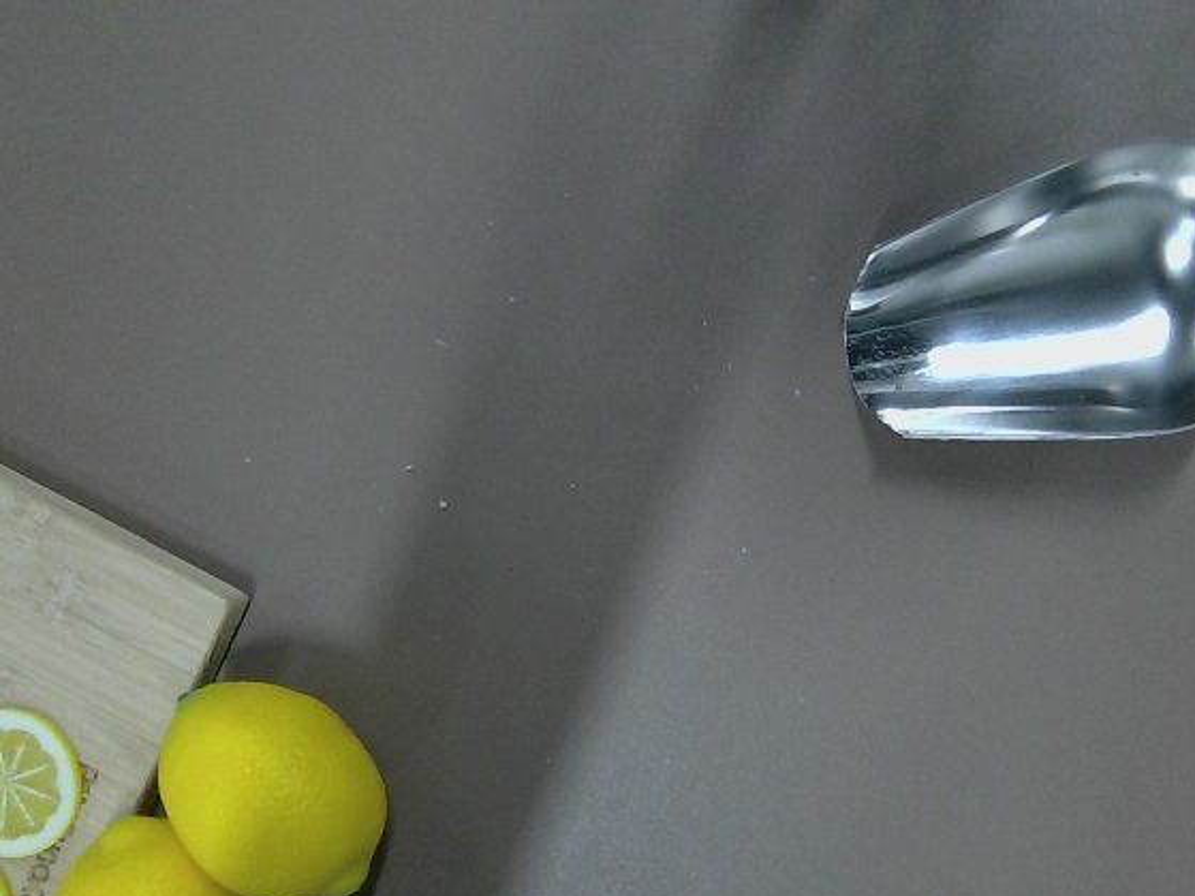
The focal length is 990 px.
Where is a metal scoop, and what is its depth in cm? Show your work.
Pixel: (1119, 298)
Endpoints: (1106, 152), (1106, 437)
Span in pixels = 437 − 152 = 285 px
Physical span ≈ 10.0 cm
Distance from the camera = focal length × physical span / span in pixels = 990 × 10.0 / 285 = 34.7 cm
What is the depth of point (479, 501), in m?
0.397
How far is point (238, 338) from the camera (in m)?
0.401
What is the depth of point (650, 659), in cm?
39.5
